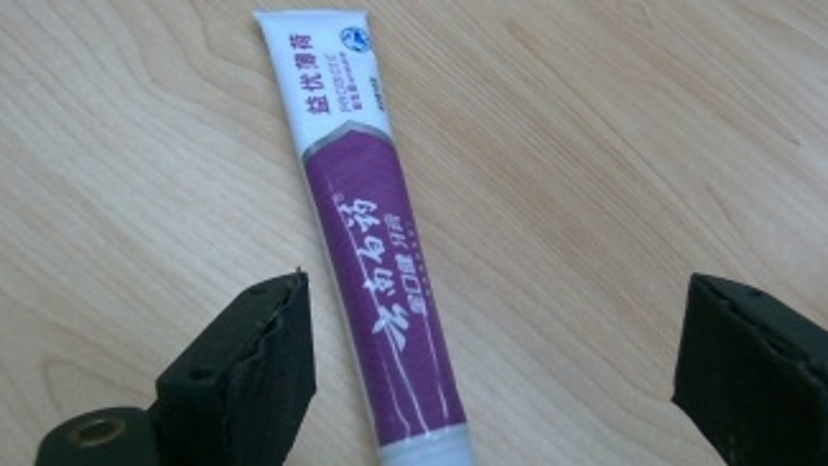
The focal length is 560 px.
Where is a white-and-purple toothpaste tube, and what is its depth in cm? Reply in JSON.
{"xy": [319, 39], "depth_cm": 21.2}
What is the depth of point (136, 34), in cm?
21.2
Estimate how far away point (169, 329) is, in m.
0.182
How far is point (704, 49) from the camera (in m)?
0.272
